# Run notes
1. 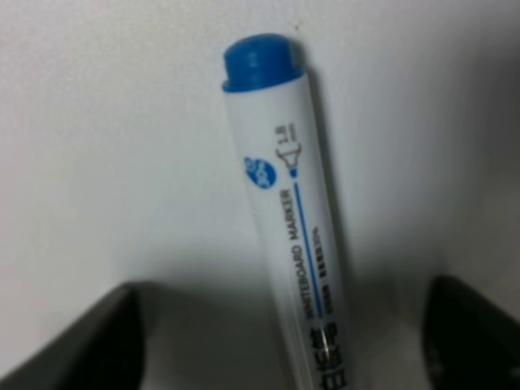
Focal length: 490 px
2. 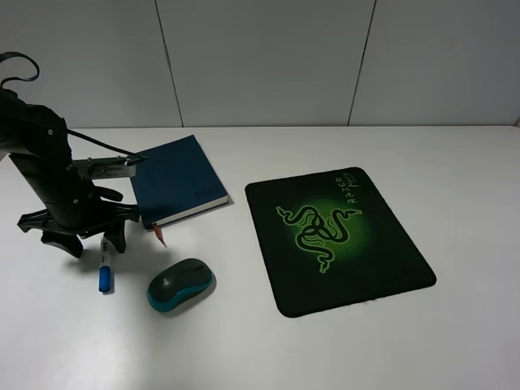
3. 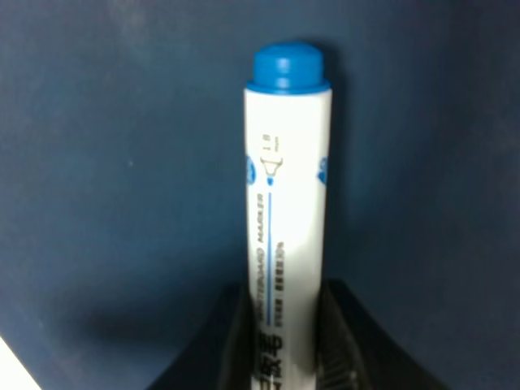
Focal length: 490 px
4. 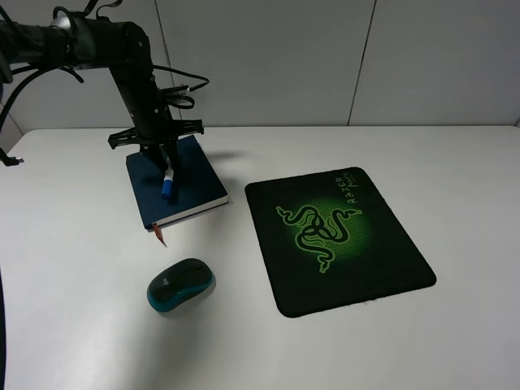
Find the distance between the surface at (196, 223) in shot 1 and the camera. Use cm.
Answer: About 11.0 centimeters from the camera.
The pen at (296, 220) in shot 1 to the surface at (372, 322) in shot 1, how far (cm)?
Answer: Around 4.3 centimeters.
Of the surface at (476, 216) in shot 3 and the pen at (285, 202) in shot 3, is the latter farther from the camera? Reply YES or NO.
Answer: NO
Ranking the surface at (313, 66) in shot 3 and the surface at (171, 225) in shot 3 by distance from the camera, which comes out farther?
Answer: I think the surface at (171, 225) in shot 3.
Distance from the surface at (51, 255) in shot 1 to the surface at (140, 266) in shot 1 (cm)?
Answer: Best guess: 2.0 centimeters.
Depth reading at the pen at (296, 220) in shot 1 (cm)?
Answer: Estimated at 9.3 centimeters.
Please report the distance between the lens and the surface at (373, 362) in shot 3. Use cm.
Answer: Roughly 7.9 centimeters from the viewpoint.
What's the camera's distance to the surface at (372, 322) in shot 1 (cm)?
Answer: Close to 12.1 centimeters.
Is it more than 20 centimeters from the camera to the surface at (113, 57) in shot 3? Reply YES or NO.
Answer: NO
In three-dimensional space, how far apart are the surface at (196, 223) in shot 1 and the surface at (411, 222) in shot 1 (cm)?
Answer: Estimated: 4.8 centimeters.
